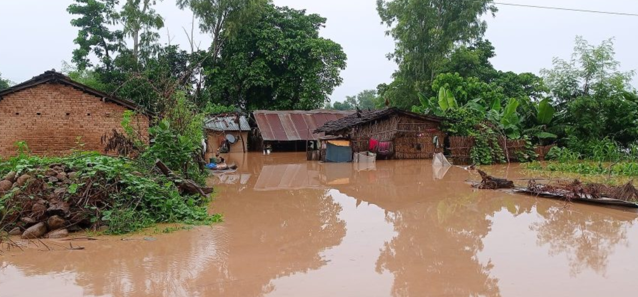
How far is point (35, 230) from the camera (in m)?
6.855
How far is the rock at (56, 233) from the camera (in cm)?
696.5
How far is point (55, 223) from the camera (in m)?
7.059
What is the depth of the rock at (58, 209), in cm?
717.2
